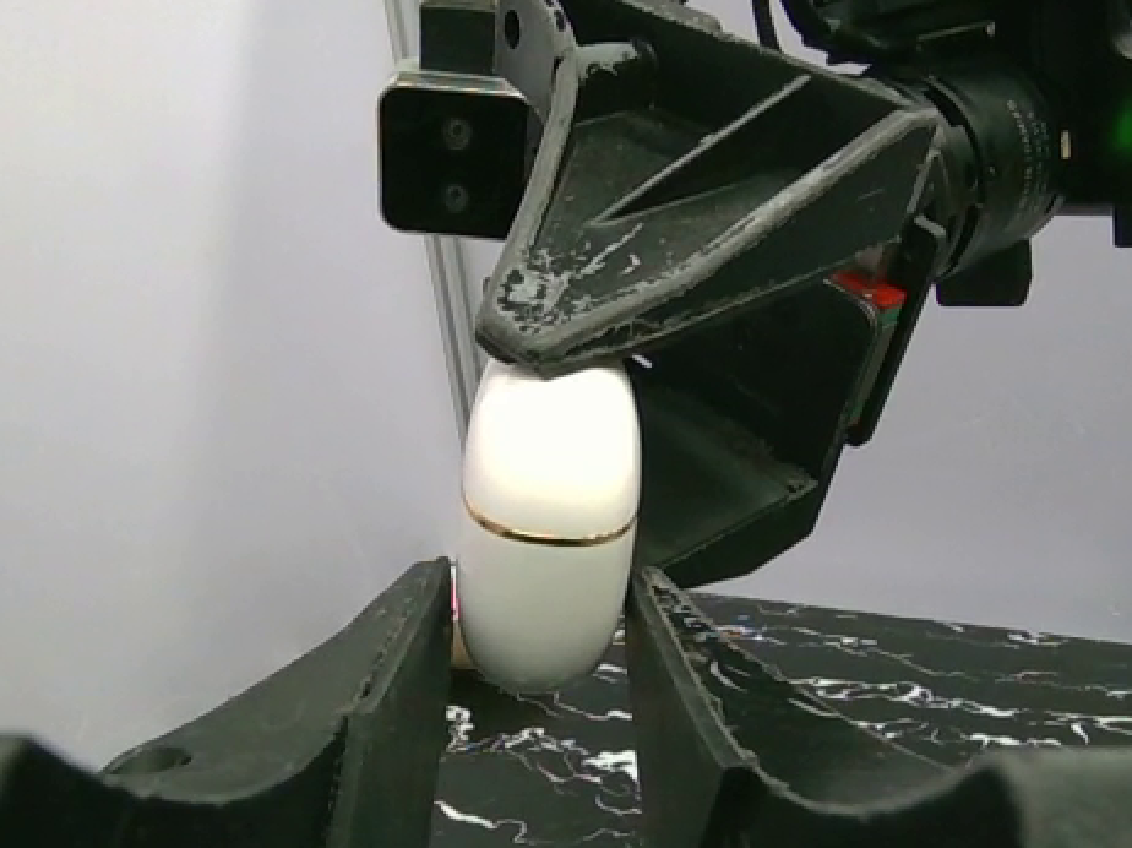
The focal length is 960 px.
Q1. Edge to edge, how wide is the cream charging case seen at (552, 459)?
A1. About 0.022 metres.

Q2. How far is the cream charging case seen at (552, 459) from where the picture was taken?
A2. About 0.119 metres.

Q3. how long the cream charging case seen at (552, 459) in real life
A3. About 0.042 metres.

